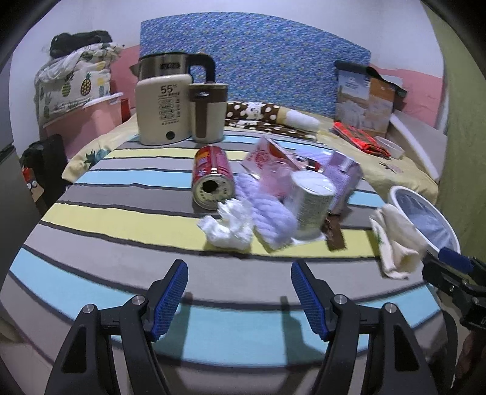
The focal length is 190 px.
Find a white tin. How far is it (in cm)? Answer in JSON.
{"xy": [312, 202], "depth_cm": 16.8}
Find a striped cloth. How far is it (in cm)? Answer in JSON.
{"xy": [121, 222], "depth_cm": 18.8}
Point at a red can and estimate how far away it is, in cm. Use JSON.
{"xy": [211, 175], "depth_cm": 19.3}
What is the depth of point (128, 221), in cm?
19.1
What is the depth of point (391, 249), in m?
0.17
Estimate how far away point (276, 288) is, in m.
0.15
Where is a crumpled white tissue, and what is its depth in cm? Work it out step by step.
Pixel: (226, 226)
Edges: (203, 231), (253, 222)
Size in the image = √((253 - 203)² + (231 - 222)²) = 51 px
Actual size ≈ 4.6 cm
Depth = focal length · actual size / size in the image = 190 · 4.6 / 51 = 17.1 cm
